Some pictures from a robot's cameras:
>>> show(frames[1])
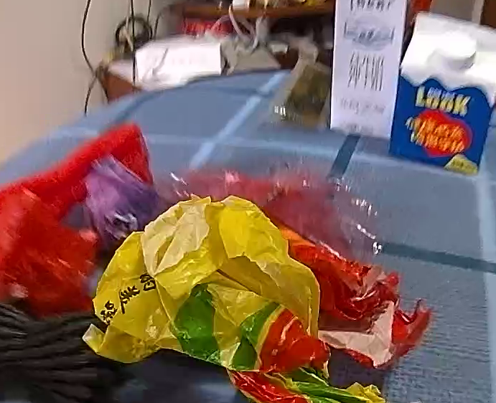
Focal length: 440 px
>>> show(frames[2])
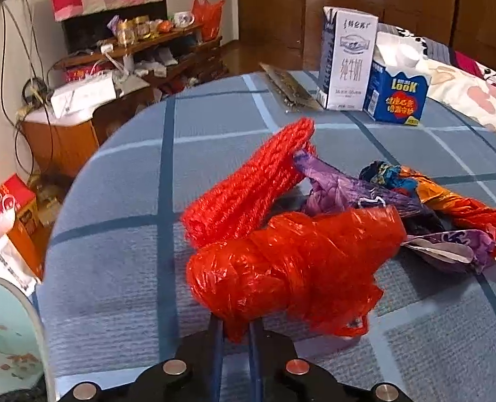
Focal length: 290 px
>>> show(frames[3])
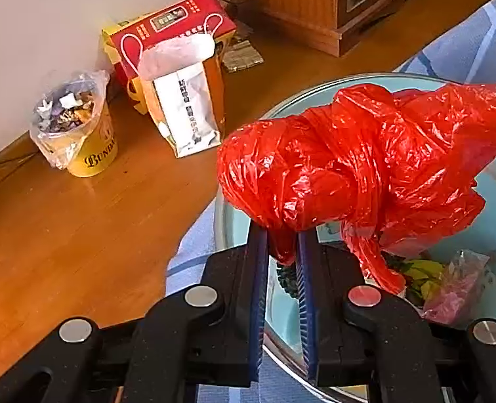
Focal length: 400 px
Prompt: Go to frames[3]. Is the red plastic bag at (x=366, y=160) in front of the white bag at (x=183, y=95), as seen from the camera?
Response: Yes

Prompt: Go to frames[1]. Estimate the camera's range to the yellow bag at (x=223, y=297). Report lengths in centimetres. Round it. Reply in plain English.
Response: 11 centimeters.

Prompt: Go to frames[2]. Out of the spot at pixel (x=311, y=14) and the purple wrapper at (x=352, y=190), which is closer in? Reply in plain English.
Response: The nearer one is the purple wrapper at (x=352, y=190).

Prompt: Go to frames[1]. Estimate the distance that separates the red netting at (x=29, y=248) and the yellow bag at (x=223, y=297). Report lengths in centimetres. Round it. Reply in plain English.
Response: 13 centimeters

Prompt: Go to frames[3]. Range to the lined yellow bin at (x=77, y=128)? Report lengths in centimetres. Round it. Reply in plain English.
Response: Maybe 93 centimeters.

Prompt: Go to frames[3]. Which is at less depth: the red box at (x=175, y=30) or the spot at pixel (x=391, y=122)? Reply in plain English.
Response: Looks like the spot at pixel (x=391, y=122).

